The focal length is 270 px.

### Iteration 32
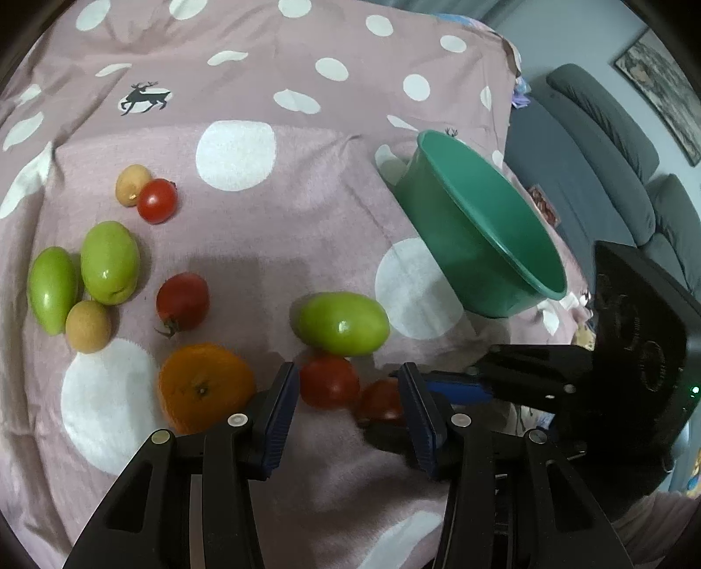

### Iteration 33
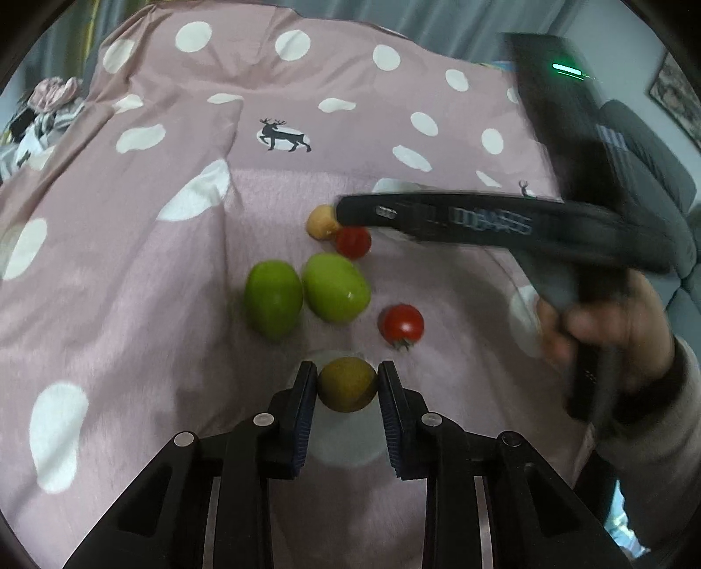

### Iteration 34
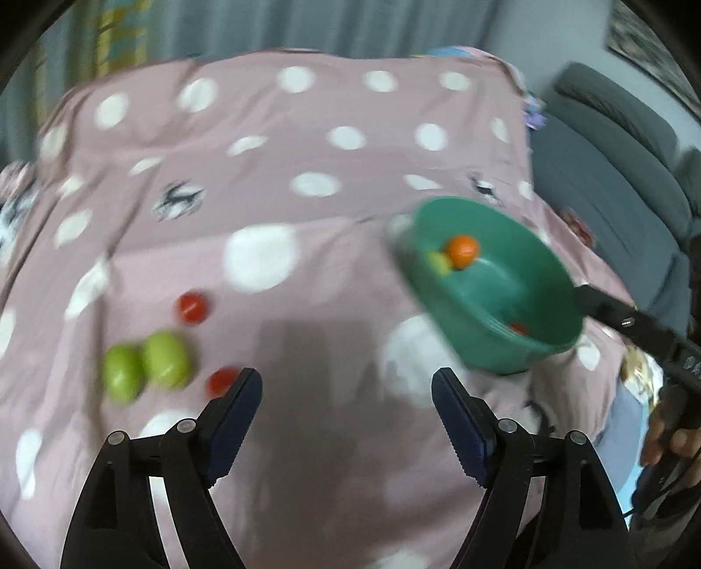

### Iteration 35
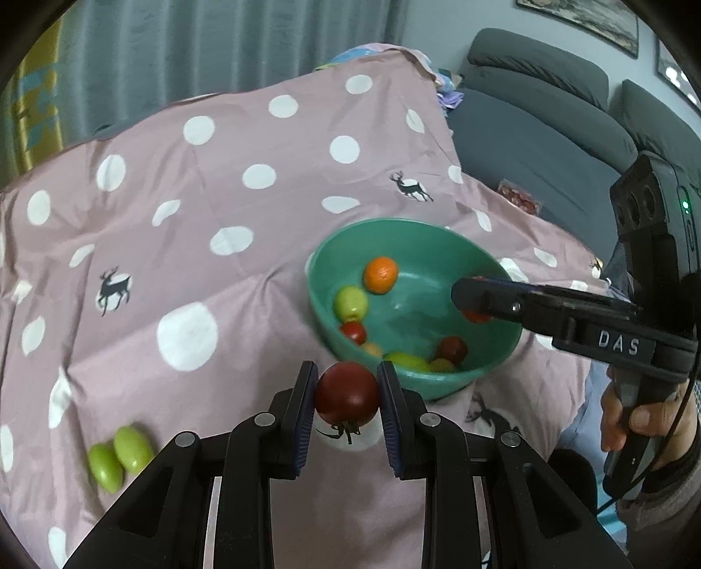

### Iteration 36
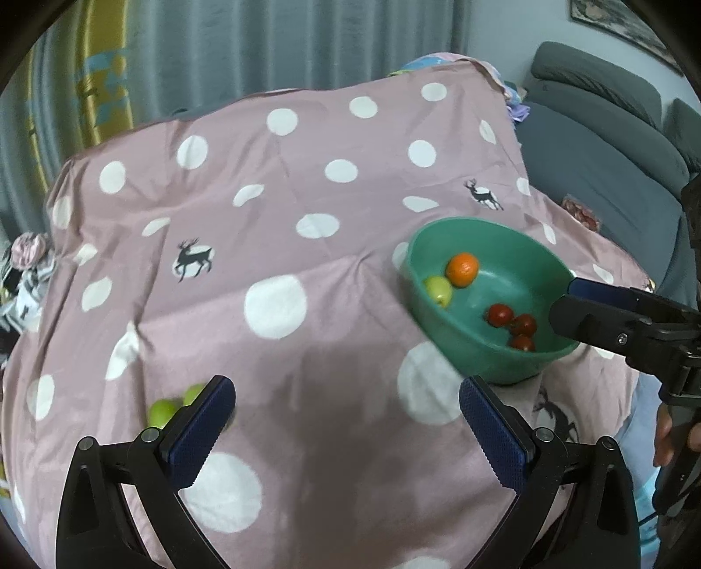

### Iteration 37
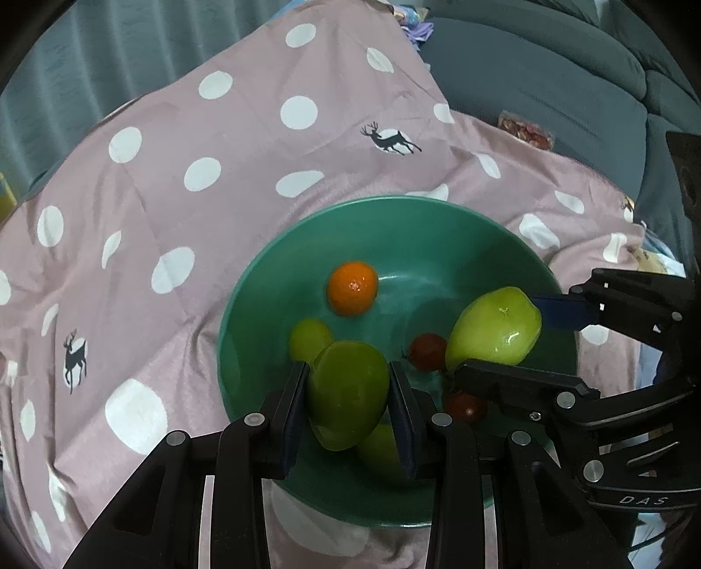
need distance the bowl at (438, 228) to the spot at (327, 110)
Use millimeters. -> Roughly 368 mm.
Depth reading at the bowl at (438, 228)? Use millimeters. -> Looks like 197 mm.
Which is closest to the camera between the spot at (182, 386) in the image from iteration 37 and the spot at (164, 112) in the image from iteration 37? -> The spot at (182, 386) in the image from iteration 37 is the nearer one.
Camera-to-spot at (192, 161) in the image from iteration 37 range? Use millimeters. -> 366 mm.
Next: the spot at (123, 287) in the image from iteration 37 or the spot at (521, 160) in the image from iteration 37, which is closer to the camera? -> The spot at (123, 287) in the image from iteration 37 is nearer.
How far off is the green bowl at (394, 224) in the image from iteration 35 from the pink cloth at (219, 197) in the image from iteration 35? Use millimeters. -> Estimated: 337 mm.
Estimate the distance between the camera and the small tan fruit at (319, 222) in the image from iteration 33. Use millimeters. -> 199 mm.
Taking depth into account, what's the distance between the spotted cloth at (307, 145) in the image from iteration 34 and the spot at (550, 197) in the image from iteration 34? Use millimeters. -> Roughly 633 mm.
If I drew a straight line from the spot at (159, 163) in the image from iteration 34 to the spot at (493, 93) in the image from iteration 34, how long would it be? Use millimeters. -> About 768 mm apart.
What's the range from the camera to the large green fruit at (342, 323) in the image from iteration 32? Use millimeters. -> Maybe 134 mm.
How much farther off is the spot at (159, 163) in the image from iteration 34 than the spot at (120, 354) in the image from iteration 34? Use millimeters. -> The gap is 212 mm.
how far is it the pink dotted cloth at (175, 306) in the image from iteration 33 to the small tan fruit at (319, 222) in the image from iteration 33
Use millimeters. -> Looks like 122 mm.
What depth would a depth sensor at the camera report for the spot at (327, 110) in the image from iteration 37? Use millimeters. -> 403 mm, roughly.
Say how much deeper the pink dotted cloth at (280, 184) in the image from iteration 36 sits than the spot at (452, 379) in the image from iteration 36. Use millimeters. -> I'd say 281 mm.
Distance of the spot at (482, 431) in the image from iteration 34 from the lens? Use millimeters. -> The depth is 66 mm.
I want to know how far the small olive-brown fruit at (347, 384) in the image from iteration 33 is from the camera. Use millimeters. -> It's 111 mm away.
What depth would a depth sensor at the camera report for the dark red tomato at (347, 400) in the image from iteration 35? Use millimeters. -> It's 100 mm away.
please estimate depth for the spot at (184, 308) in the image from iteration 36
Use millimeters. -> Depth: 252 mm.
